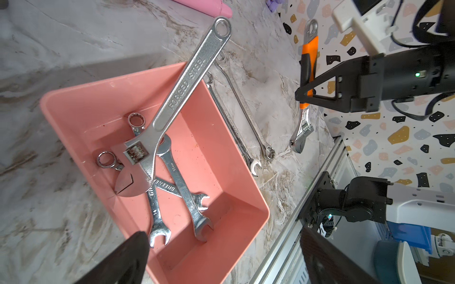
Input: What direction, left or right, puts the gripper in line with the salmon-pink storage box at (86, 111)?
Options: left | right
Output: left
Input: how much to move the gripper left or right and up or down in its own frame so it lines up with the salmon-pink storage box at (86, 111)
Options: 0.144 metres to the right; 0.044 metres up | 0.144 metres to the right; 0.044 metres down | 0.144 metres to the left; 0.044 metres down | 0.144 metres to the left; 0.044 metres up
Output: 0.144 metres to the left; 0.044 metres up
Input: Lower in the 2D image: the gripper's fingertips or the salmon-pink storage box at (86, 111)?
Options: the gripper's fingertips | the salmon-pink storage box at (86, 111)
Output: the gripper's fingertips
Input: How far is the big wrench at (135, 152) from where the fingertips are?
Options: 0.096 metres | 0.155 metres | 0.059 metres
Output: 0.155 metres
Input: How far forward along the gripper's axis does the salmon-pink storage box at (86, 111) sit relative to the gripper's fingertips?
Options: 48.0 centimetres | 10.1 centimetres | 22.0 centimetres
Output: 10.1 centimetres
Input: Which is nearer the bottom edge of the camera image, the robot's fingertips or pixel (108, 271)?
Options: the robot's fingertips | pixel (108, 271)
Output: pixel (108, 271)
